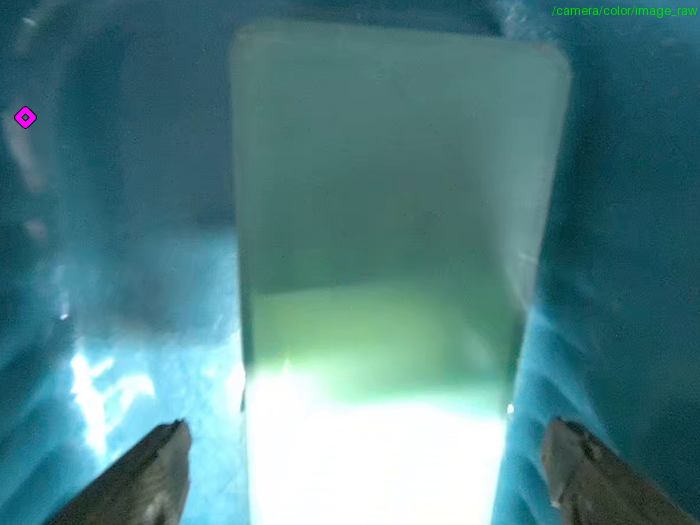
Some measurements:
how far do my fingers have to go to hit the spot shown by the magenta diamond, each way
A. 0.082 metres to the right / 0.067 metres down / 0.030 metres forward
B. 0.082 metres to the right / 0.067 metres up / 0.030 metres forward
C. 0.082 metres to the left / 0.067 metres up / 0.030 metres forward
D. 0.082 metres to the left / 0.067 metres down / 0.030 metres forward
C.
